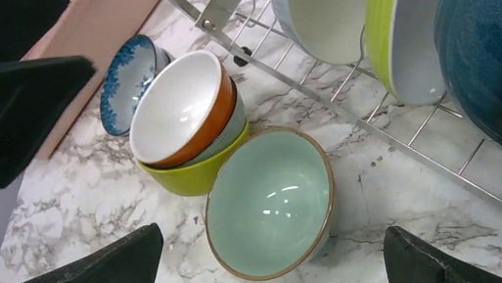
Which way is the bowl at <269, 207> from the fingertips, left or right, and how far? Answer in a sentence. I'd say 0.007 m to the left.
The bowl at <269, 207> — how far ahead of the fingertips along the approach axis? Tell me briefly. Estimated 0.132 m.
